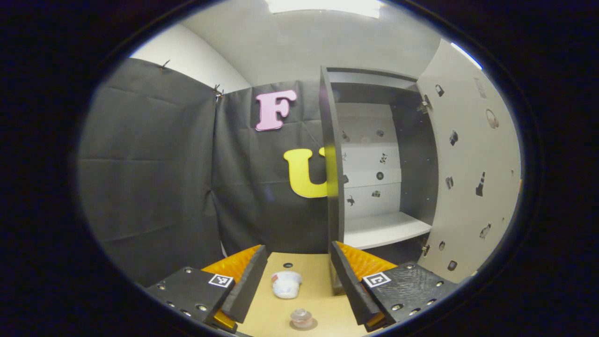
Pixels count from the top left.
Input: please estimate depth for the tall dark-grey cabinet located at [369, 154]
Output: 636 millimeters or so.
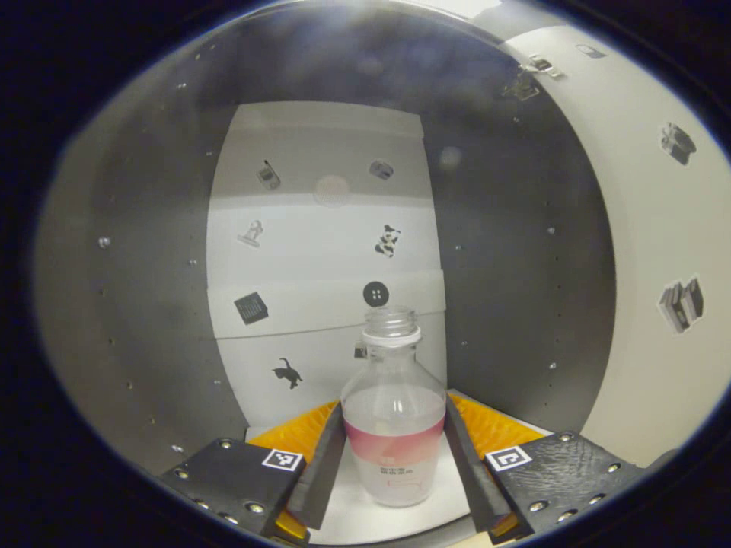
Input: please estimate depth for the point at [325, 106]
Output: 353 millimeters or so.
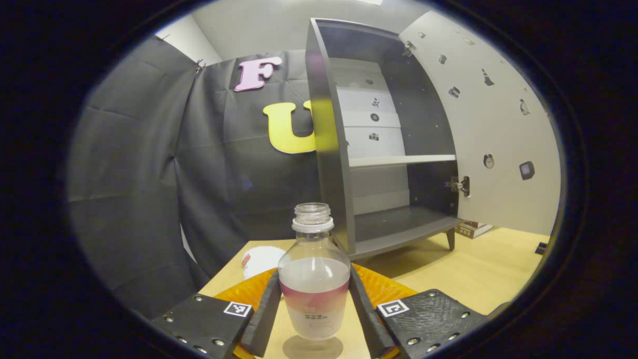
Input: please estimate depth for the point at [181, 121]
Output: 645 millimeters or so.
